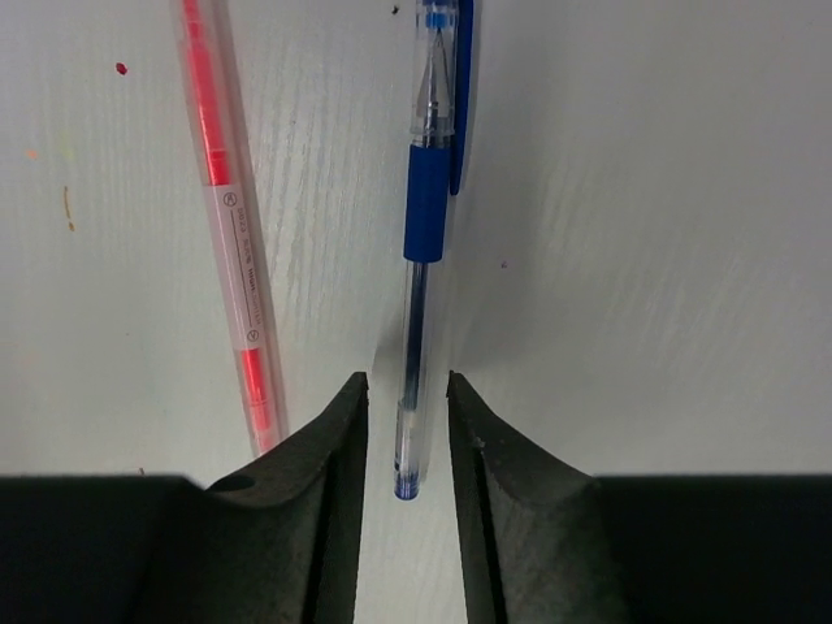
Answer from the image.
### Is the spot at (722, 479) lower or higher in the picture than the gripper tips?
Lower

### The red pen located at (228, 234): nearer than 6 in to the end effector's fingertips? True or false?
True

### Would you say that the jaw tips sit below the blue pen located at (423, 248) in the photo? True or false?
True

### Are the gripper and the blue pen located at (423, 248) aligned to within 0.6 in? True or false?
False

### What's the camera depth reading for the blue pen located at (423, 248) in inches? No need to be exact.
5

